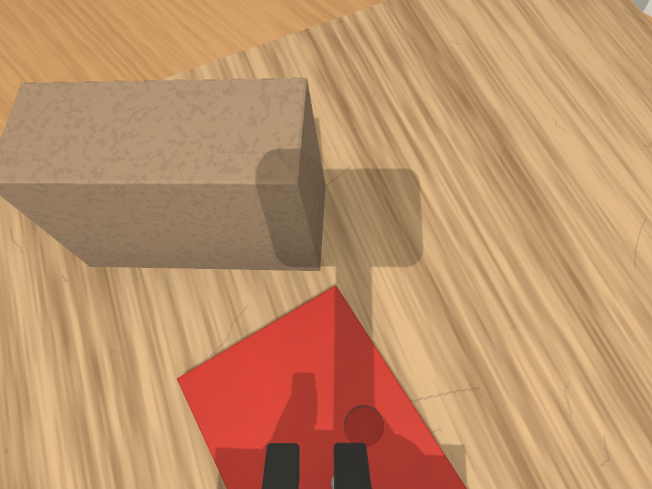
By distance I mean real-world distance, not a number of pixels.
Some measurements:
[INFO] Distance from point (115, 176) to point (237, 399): 9.3 centimetres
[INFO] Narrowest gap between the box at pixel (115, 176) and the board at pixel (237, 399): 1.2 centimetres
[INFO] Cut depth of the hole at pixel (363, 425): 0.6 centimetres
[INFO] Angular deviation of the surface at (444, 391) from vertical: 90°
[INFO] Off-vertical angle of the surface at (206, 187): 2°
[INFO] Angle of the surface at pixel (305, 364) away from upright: 90°
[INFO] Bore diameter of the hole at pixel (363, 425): 1.5 centimetres
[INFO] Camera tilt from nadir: 25°
